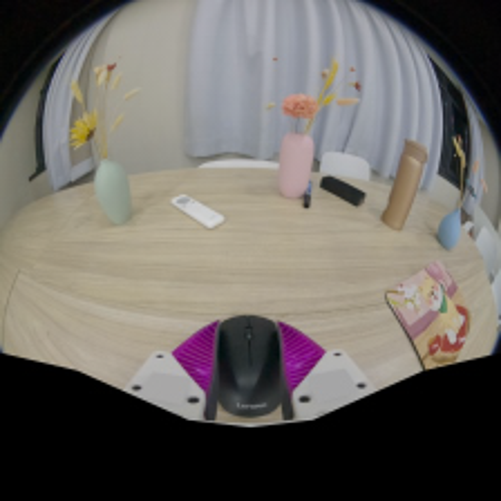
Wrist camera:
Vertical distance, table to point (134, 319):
0 mm
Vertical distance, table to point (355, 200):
16 mm
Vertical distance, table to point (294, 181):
47 mm
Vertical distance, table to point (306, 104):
214 mm
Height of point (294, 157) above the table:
99 mm
